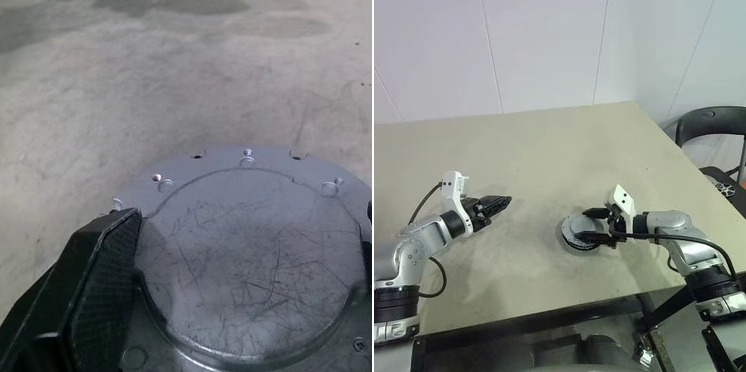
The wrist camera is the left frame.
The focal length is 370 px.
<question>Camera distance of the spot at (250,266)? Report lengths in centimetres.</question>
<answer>Close to 9 cm.</answer>
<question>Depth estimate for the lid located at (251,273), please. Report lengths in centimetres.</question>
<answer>The camera is 9 cm from the lid located at (251,273).</answer>
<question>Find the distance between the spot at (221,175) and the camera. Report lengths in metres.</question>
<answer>Estimated at 0.12 m.</answer>
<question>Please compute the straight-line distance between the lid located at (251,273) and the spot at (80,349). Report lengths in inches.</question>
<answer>Around 2 in.</answer>
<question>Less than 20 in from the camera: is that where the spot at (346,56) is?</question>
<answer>yes</answer>
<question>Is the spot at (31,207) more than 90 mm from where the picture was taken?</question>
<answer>yes</answer>
